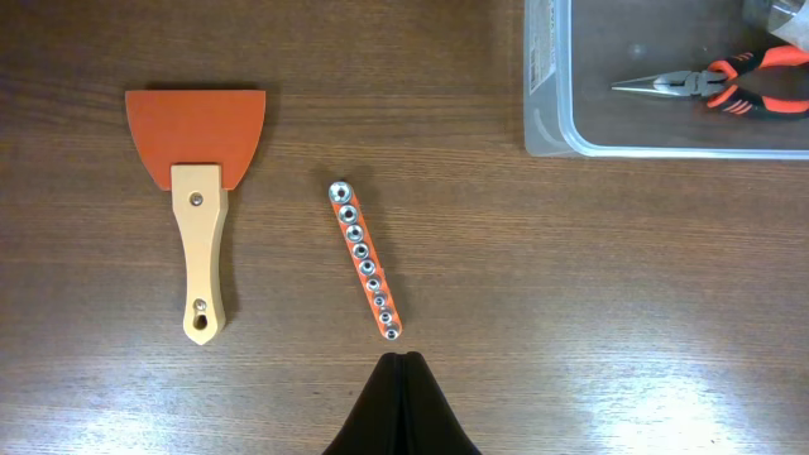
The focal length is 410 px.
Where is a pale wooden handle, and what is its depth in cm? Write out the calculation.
Position in the image: (197, 194)
Endpoints: (197, 165), (207, 340)
Size in pixels = √((207 - 197)² + (340 - 165)²) = 175 px
True size ≈ 12.6 cm
Distance = focal length × true size / size in pixels = 410 × 12.6 / 175 = 29.5 cm
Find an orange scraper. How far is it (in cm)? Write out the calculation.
Position in the image: (195, 127)
Endpoints: (195, 91), (195, 341)
Size in pixels = 341 - 91 = 250 px
True size ≈ 17.9 cm
Distance = focal length × true size / size in pixels = 410 × 17.9 / 250 = 29.4 cm
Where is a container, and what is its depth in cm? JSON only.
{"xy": [599, 43], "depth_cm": 30.9}
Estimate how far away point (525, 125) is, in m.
0.306
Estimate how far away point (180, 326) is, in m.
0.309
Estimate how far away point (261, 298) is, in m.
0.310
